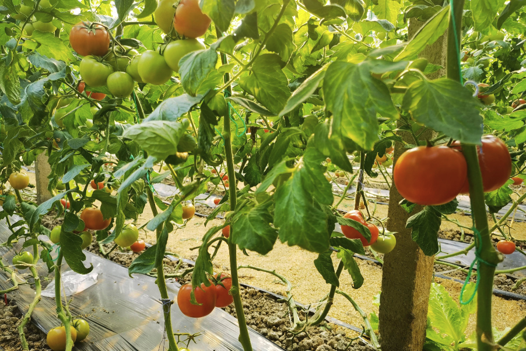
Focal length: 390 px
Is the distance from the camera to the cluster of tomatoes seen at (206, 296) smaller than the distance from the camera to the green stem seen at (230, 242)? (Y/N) N
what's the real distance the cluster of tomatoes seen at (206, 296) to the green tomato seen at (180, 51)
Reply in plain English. My estimate is 20.3 inches.
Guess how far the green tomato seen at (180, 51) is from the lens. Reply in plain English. Depth: 21.7 inches.
